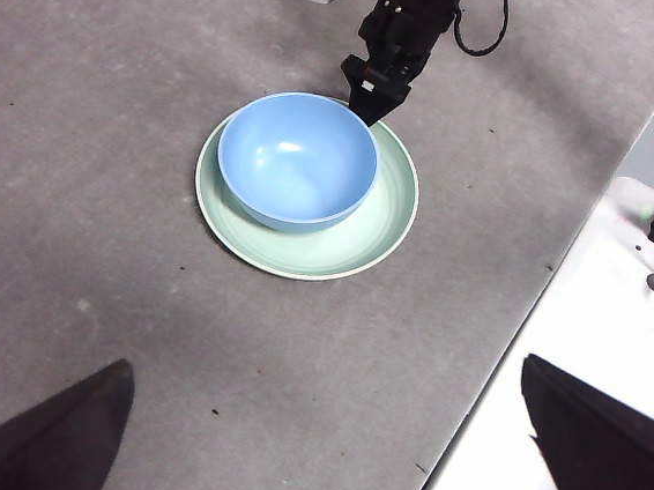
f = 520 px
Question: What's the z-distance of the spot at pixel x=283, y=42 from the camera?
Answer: 589 mm.

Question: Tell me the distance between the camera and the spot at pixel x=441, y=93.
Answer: 579 mm.

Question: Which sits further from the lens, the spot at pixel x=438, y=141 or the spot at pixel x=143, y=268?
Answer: The spot at pixel x=438, y=141.

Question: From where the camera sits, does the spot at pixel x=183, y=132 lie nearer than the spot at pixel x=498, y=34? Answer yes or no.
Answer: Yes.

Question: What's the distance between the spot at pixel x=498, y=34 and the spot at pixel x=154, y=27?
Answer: 399 mm.

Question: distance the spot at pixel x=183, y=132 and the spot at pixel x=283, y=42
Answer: 166 mm.

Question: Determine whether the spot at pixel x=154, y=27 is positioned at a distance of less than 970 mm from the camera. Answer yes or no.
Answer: Yes.

